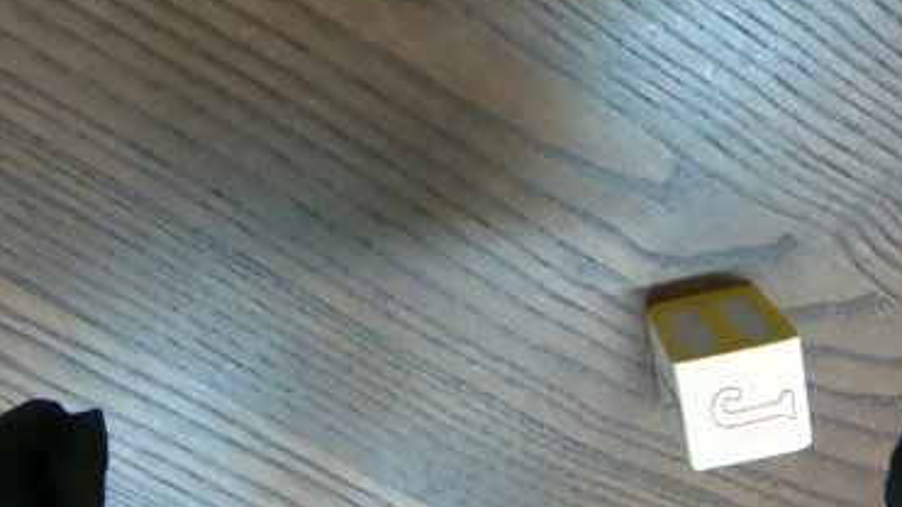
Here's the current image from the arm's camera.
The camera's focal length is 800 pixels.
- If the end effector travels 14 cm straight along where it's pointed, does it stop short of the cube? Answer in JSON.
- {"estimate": false}
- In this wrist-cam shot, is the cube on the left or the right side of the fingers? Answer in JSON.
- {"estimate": "right"}
